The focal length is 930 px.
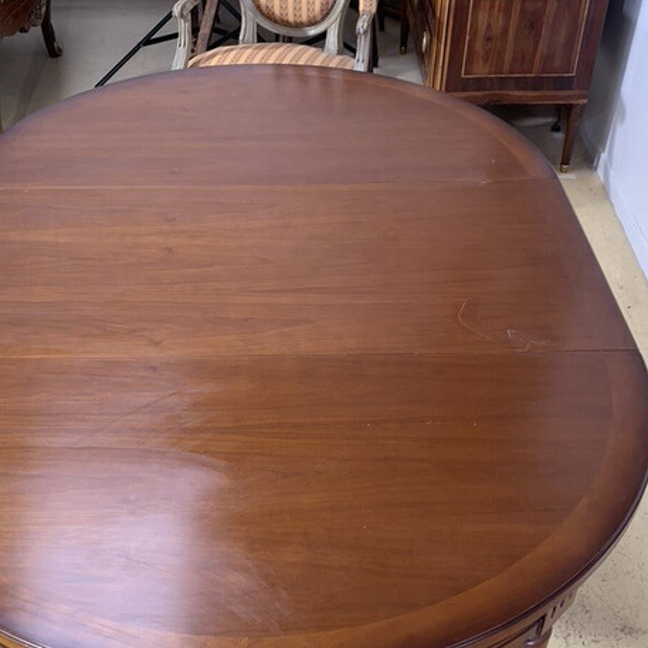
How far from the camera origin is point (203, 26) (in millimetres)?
2410

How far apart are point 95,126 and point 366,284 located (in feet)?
2.09

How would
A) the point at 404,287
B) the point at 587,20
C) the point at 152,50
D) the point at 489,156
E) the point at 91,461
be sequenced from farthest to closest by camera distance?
the point at 152,50 → the point at 587,20 → the point at 489,156 → the point at 404,287 → the point at 91,461

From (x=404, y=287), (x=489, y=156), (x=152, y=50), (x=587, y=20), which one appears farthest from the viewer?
(x=152, y=50)

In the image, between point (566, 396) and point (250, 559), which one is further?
point (566, 396)

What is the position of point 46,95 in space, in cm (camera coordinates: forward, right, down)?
(315, -93, -76)

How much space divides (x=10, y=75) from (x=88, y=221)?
2.17 meters

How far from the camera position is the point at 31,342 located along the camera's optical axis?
1150 millimetres

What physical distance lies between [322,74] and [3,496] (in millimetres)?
1127

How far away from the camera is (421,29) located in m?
2.98

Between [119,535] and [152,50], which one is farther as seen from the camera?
[152,50]

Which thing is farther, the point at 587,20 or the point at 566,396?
the point at 587,20

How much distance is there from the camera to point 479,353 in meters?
1.15

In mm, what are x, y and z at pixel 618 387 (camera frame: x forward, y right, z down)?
(1111, 344, 76)

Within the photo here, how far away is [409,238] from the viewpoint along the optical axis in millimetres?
1355

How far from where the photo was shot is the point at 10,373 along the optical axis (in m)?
1.10

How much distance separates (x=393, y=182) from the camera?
148 centimetres

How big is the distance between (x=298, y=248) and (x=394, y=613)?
61 centimetres

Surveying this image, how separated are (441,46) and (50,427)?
1.88 meters

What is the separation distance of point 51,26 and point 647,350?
2.41 m

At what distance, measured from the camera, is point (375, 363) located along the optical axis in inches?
44.6

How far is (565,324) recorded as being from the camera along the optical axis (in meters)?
1.21

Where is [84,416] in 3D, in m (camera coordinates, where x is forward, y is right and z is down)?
(1.05, -0.27, 0.10)
